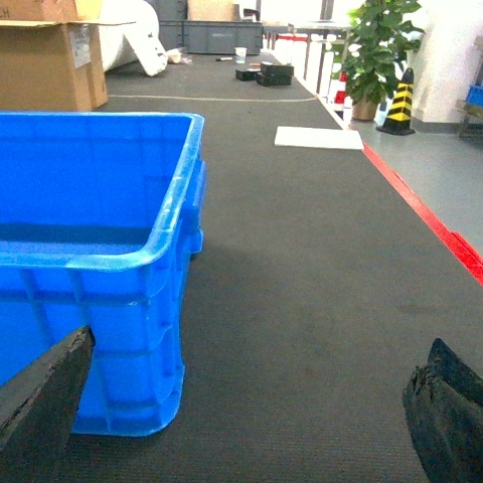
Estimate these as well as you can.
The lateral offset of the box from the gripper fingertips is one hundred twenty-eight millimetres left.
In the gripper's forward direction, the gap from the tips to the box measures one hundred twelve millimetres.
